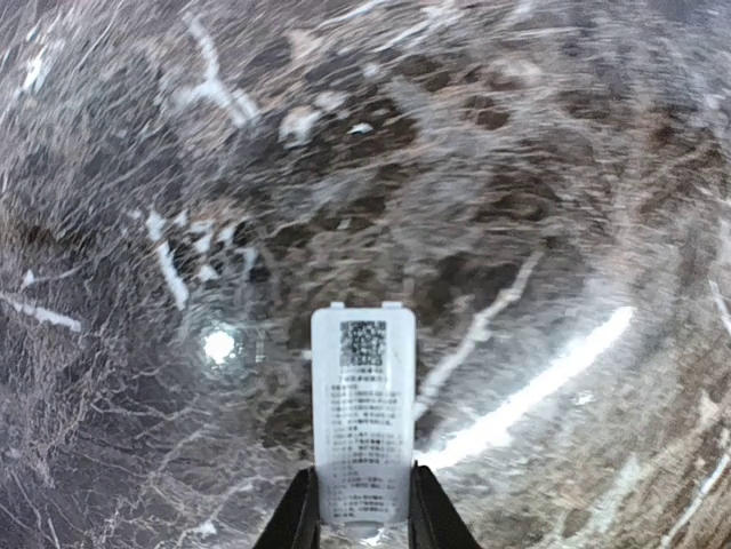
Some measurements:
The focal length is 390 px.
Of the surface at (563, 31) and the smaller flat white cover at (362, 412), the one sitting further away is the surface at (563, 31).
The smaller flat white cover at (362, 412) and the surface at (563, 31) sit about 17.0 centimeters from each other.
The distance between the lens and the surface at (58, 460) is 13.8 centimeters.
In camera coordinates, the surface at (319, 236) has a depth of 13.4 centimeters.
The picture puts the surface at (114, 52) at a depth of 13.8 centimeters.
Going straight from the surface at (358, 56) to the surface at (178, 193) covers 8.6 centimeters.
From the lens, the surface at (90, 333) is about 13.8 centimeters away.
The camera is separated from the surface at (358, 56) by 13.4 centimeters.
